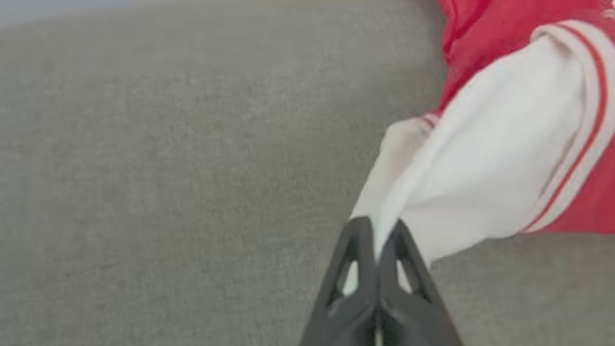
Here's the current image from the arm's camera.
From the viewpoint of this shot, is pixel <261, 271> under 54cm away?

yes

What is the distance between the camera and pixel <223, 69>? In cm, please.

27.8cm

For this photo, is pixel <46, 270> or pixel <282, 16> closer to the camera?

pixel <46, 270>

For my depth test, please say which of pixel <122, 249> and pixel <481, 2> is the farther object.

pixel <481, 2>

